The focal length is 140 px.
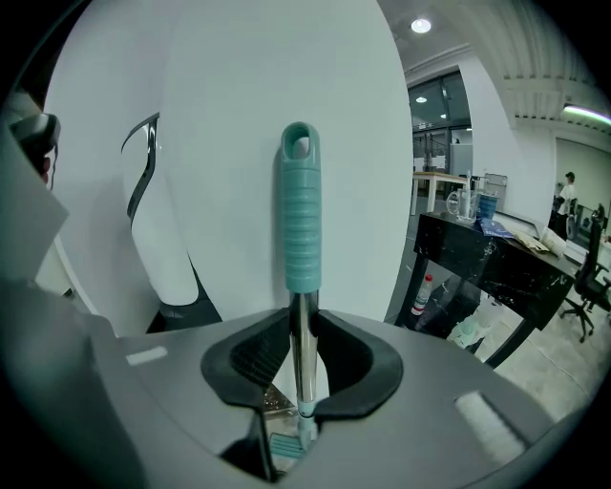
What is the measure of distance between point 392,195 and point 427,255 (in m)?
0.463

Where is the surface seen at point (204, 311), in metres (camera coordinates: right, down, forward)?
(-0.461, 0.342, 0.532)

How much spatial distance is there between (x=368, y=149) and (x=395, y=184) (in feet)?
0.135

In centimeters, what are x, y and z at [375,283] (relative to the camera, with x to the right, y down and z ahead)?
(7.6, 5.0, 14.3)

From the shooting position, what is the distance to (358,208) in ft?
0.347

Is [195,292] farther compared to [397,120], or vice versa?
[195,292]

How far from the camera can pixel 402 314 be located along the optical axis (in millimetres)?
573

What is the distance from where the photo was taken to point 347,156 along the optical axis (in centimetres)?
9.1

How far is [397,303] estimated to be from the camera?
0.754 metres

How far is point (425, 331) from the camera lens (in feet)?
1.505

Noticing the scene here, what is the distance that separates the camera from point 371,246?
0.122m

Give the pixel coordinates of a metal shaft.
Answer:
(304,345)

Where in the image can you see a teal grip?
[301, 221]

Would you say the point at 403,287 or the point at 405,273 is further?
the point at 405,273

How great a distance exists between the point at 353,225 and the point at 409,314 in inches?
29.61

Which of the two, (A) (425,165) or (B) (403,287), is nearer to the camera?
(B) (403,287)

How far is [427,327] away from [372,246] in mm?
730

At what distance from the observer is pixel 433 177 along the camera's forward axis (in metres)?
1.130

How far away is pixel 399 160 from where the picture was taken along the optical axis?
0.102 meters
